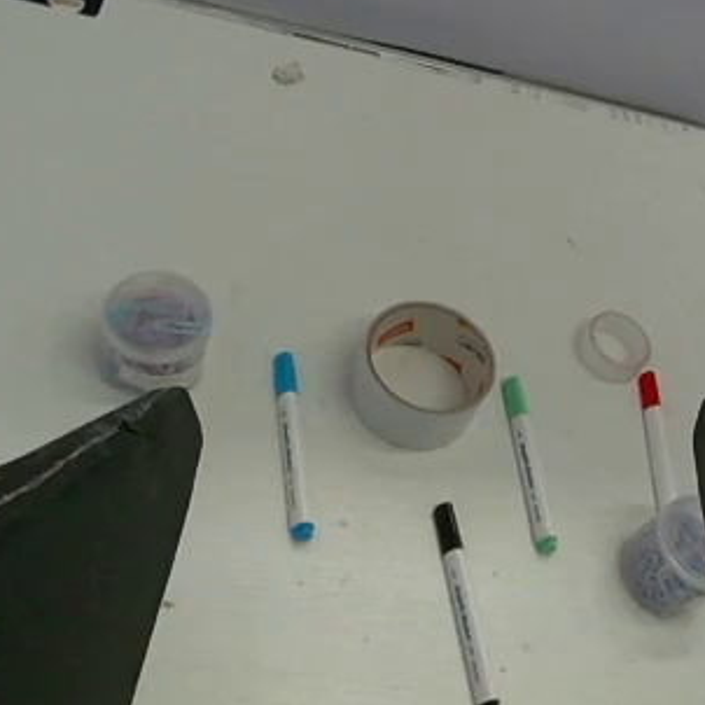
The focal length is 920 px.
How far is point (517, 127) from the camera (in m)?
0.803
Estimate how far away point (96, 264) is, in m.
0.584
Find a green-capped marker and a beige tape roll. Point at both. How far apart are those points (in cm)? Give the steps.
Green-capped marker: pixel (542, 531), depth ≈ 56.7 cm
Beige tape roll: pixel (433, 327), depth ≈ 61.0 cm
Offset across the image ≈ 14.3 cm
Depth offset = 61.0 − 56.7 = 4.3 cm
Total distance = √(offset across the image² + depth offset²) = √(14.3² + 4.3²) = 14.9 cm
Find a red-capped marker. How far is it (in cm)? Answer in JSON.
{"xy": [661, 472], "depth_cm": 62.6}
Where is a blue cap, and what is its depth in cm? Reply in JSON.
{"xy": [283, 358], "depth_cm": 58.1}
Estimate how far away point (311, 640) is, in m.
0.488
